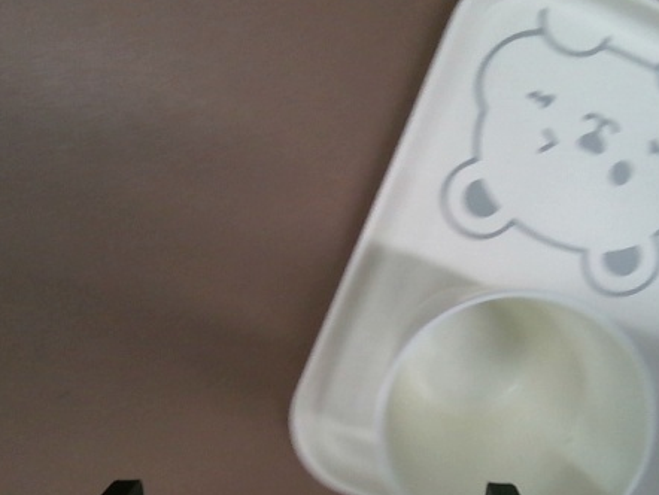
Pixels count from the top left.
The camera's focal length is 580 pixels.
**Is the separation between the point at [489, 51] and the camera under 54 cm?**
Yes

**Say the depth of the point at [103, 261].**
About 24.7 cm

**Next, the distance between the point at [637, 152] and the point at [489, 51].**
About 7.1 cm

